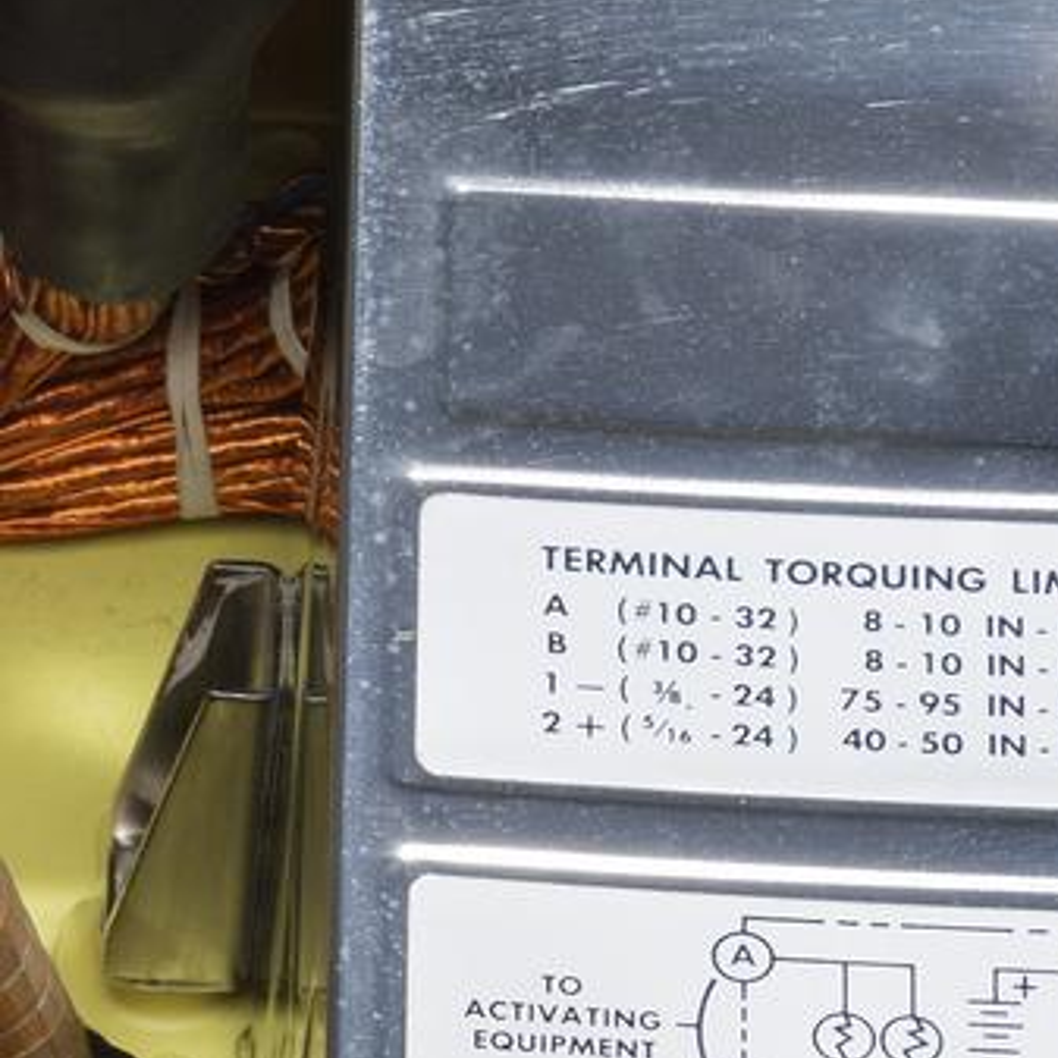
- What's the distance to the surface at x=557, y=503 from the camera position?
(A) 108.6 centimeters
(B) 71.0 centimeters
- B
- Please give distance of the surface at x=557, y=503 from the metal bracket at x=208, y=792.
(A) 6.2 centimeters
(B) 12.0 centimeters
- B
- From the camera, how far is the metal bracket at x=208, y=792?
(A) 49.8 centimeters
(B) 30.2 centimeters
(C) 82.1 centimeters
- C
